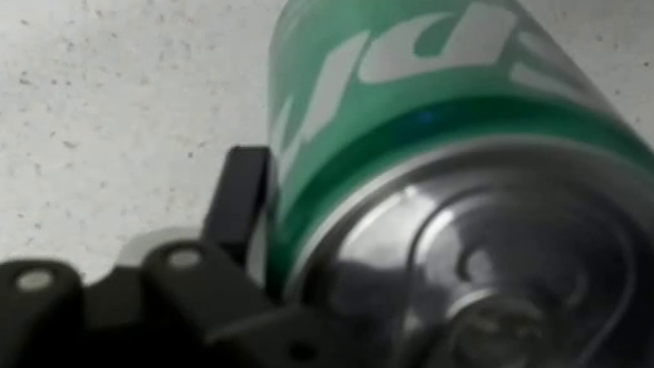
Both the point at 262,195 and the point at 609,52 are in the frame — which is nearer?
the point at 262,195

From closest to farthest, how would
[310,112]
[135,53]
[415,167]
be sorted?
1. [415,167]
2. [310,112]
3. [135,53]

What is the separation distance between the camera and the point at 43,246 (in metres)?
0.348

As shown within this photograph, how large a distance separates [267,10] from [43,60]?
80 mm

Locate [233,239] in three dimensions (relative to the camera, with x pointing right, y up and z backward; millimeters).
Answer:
(-14, -8, -134)

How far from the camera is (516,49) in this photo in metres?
0.144

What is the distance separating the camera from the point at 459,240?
124mm

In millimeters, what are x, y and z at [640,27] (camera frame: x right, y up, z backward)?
(112, 57, -338)

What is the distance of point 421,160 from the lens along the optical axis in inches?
4.75

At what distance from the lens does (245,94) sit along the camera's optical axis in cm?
32.9

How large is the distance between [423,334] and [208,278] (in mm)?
30

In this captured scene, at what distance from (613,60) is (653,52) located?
0.015 m

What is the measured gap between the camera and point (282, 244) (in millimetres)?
126

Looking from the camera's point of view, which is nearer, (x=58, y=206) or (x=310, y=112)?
(x=310, y=112)

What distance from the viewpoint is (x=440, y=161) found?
121mm

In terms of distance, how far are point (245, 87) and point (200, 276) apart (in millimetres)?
214

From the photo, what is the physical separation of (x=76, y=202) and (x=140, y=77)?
0.056 m

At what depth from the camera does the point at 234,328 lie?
0.335 feet

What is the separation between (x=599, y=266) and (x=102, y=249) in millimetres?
255

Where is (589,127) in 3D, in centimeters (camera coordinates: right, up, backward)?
(3.5, 0.8, -12.5)

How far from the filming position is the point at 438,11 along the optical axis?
155 millimetres

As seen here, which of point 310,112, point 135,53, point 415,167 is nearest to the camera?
point 415,167
